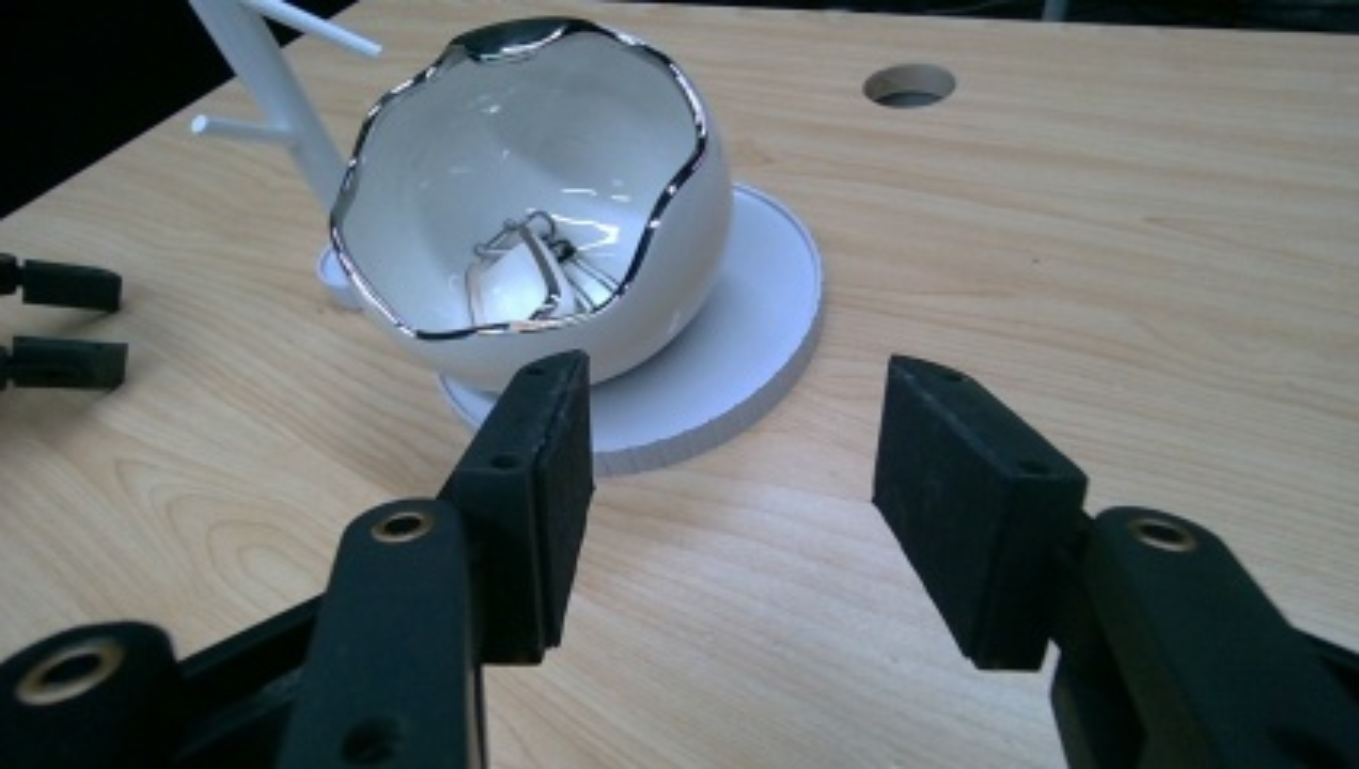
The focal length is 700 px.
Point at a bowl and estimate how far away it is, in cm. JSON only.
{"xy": [530, 216], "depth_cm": 29.4}
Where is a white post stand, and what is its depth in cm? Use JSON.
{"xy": [290, 129], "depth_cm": 29.3}
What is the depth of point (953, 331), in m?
0.268
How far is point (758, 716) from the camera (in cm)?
19.2
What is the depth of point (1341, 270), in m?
0.253
